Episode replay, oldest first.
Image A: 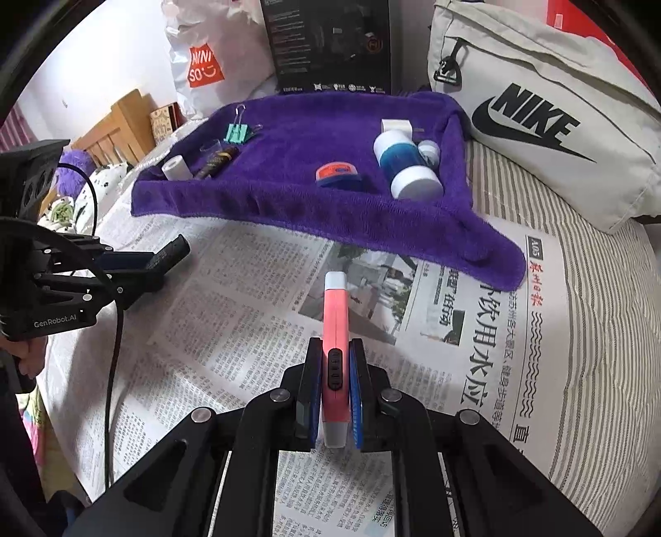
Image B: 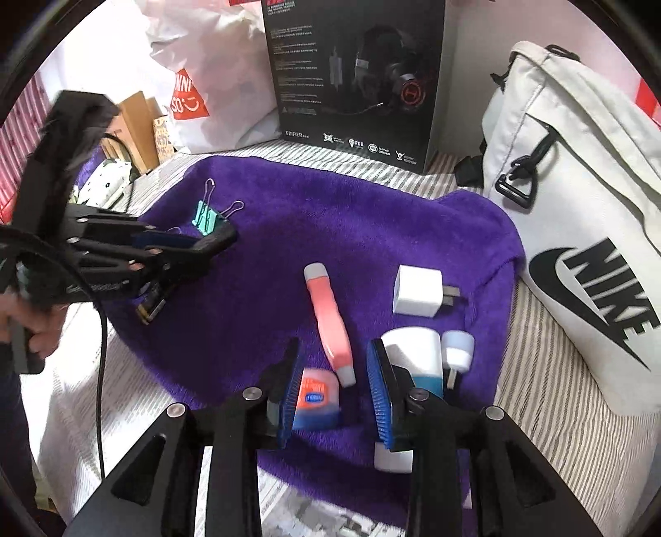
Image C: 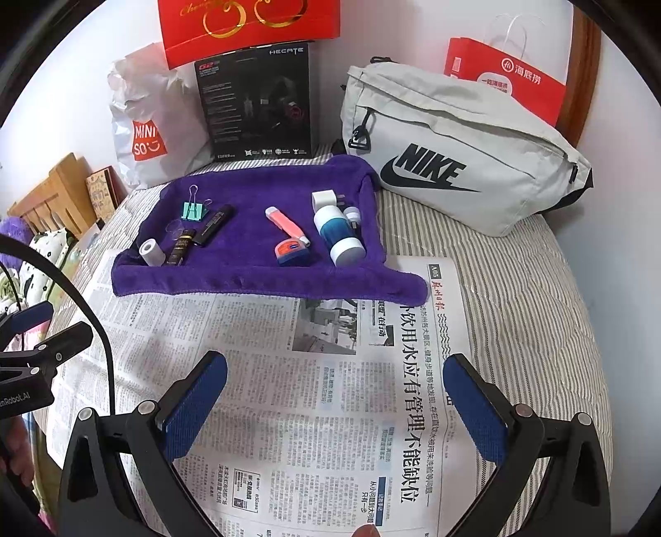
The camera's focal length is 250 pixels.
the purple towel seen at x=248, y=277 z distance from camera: 244 mm.
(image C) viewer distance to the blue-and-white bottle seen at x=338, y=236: 266 mm.
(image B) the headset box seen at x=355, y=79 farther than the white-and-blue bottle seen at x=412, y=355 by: 90 mm.
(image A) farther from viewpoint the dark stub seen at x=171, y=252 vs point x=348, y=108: Point x=348, y=108.
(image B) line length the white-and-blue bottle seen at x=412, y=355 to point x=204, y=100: 353 mm.
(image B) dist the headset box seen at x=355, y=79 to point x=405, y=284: 227 mm.
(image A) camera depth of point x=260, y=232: 191 mm.
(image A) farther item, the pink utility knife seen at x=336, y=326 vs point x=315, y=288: Point x=315, y=288.
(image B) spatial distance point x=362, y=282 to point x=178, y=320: 150 mm.
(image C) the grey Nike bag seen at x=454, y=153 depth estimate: 275 mm.
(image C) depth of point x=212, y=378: 85 mm.
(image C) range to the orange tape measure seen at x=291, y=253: 268 mm.
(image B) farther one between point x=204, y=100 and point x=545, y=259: Point x=204, y=100.
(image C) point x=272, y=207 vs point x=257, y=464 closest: Point x=257, y=464.
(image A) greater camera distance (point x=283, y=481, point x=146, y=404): Point x=146, y=404.
